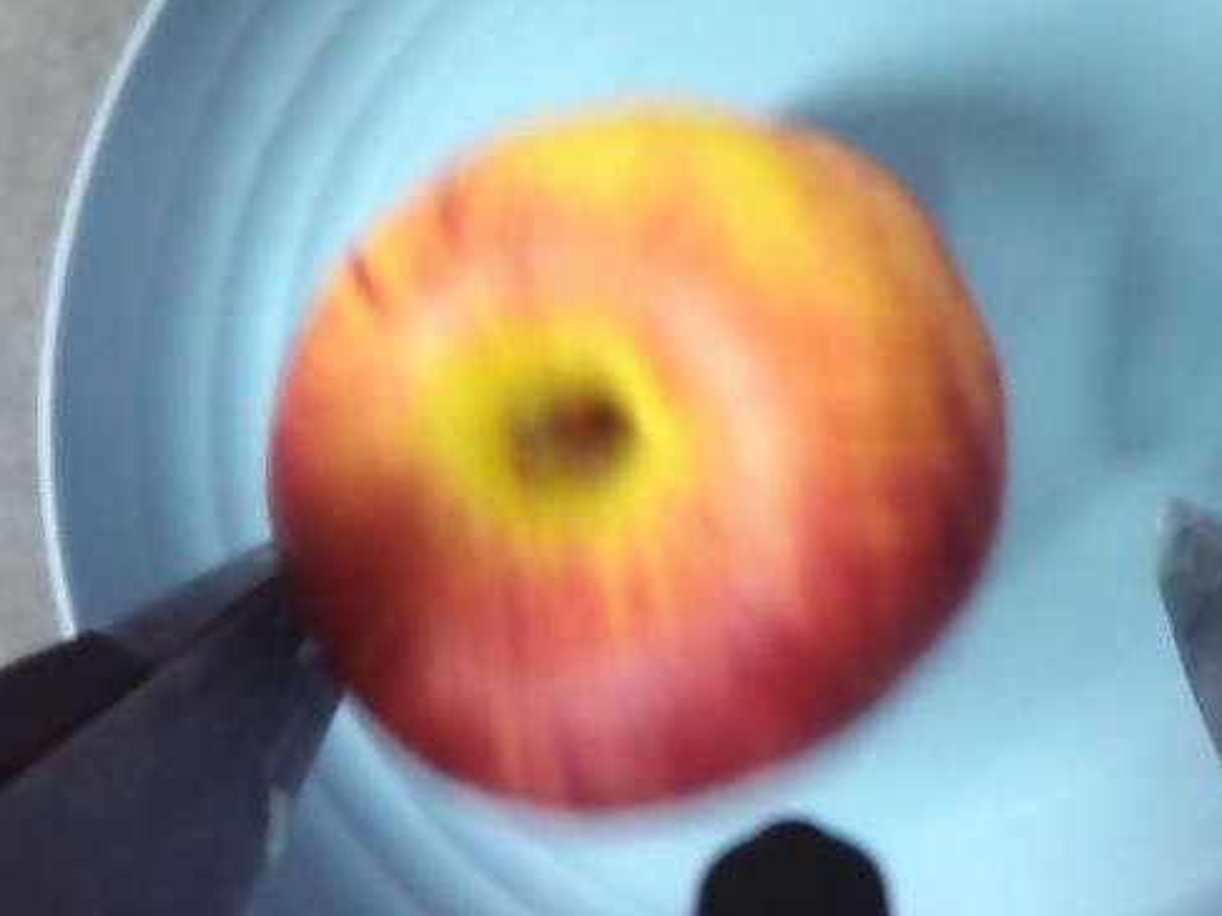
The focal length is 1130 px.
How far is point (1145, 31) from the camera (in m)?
0.145
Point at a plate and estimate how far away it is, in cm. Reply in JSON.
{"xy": [1208, 94], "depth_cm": 14.4}
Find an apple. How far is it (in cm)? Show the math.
Location: (633, 495)
Edge pixels: (308, 616), (963, 289)
Span in the image = √((963 - 308)² + (616 - 289)²) = 732 px
Real span ≈ 6.2 cm
Depth = focal length · real span / span in the image = 1130 · 6.2 / 732 = 9.6 cm
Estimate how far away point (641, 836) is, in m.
0.153
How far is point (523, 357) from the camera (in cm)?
9.2
